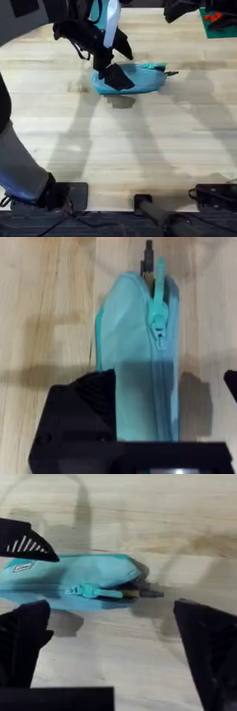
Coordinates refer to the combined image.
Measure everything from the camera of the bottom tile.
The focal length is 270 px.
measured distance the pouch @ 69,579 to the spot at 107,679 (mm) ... 187
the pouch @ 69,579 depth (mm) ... 375
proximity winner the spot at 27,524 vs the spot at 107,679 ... spot at 27,524
